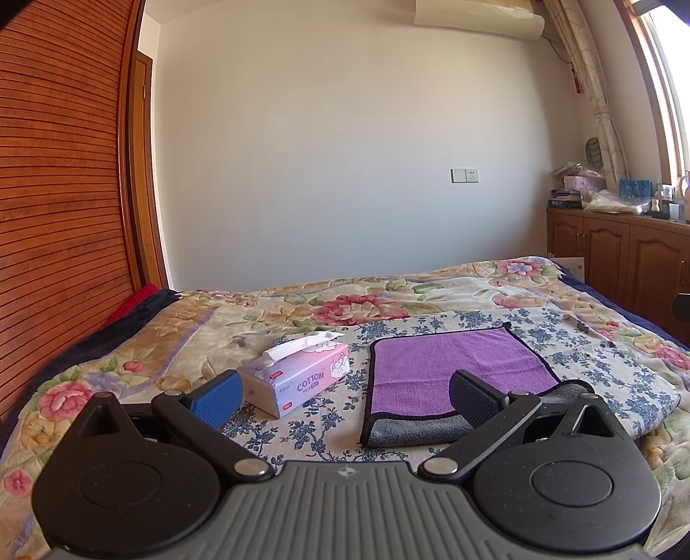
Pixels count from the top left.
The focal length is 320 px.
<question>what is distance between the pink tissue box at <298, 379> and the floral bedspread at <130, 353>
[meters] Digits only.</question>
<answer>0.450</answer>
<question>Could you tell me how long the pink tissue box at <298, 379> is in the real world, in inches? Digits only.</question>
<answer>6.5</answer>
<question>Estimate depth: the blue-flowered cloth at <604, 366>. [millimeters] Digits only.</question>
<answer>393</answer>
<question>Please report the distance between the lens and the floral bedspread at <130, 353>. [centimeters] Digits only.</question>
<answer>58.5</answer>
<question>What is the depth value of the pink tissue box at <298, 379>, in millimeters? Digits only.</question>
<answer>417</answer>
